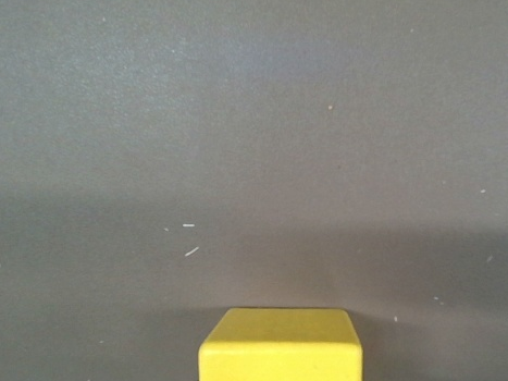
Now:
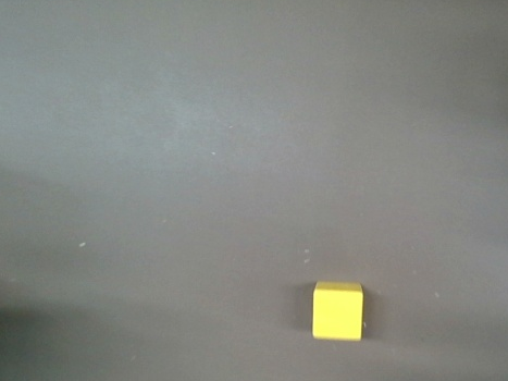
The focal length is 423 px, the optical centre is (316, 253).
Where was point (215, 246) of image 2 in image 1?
out of view
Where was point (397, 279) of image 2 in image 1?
[442, 284]
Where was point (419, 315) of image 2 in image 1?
[502, 372]
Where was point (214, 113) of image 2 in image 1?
out of view
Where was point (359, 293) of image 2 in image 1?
[340, 355]
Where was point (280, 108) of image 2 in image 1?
out of view
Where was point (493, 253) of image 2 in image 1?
out of view
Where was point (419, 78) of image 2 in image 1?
out of view
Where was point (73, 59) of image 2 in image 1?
out of view
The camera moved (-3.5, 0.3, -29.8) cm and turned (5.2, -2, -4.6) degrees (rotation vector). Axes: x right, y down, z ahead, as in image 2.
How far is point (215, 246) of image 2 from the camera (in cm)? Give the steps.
Same point in image 1: out of view, so can't triangulate
Estimated depth ≈ 47.8 cm
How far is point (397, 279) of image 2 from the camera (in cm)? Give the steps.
Same point in image 1: (442, 284)
Lens distortion: small
Corrected for the turn = (442, 284) rotated by (-5.2, 2, 4.6) degrees = (455, 334)
Disparity in x = 455 - 397 = 58 px
Pixels from centre = 455 - 316 = 139 px
Depth = (focal length · move right - pixels from centre · move ahead) / disparity = (423 · (-3.5) - 139 · (-29.8)) / 58 = (-1480.5 - (-4142.2)) / 58 = 2661.7 / 58 = 45.9 cm
